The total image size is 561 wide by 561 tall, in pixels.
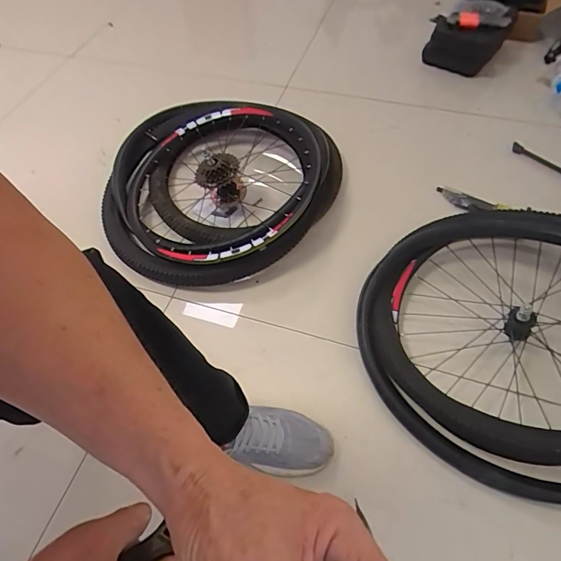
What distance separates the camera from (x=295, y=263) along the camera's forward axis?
1044mm

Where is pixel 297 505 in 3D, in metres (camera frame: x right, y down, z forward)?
(0.009, 0.114, 0.215)

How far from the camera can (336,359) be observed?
0.828m

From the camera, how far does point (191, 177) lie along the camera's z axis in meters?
1.048

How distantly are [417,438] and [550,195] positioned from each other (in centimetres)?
67.6

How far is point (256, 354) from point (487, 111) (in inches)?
36.56

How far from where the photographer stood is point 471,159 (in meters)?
1.072

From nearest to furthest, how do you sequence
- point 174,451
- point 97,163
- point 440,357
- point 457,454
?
point 174,451, point 457,454, point 440,357, point 97,163

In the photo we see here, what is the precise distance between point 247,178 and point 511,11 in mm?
805

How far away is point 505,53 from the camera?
1.216 meters

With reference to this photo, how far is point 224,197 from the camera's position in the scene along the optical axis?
103.0cm

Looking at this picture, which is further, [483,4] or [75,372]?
[483,4]

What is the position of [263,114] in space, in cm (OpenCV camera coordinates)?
(-4.4, -43.0, 108.7)

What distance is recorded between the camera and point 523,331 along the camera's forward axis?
2.489ft

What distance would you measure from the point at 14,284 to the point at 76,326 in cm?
4.2

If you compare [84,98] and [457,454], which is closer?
[457,454]

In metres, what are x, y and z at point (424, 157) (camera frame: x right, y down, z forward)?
(0.394, -0.337, 1.150)

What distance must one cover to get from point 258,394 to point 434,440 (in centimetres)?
31.3

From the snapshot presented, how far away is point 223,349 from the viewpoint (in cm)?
83.4

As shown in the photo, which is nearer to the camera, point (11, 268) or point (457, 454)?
point (11, 268)

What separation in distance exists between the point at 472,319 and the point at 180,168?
2.544 ft

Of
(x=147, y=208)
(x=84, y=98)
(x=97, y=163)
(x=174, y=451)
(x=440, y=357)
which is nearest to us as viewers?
(x=174, y=451)

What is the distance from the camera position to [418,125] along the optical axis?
122.7 centimetres
